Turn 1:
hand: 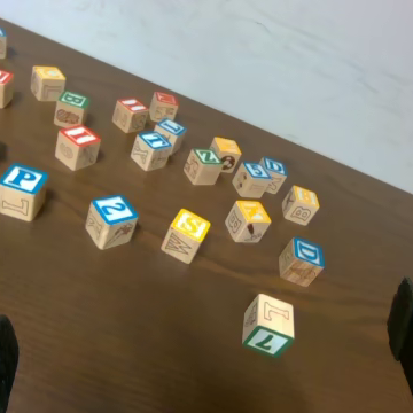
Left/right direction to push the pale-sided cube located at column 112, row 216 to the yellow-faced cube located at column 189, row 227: right.
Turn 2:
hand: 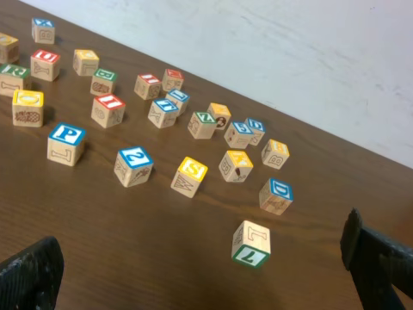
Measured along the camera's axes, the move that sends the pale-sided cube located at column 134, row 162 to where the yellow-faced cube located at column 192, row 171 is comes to 0.061 m to the right, 0.010 m down and 0.023 m forward.
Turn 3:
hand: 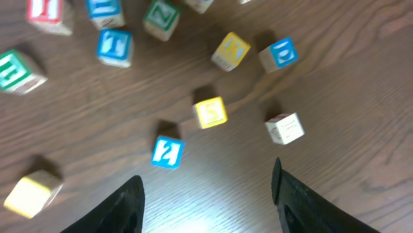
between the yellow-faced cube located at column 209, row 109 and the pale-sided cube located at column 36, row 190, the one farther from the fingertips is the pale-sided cube.
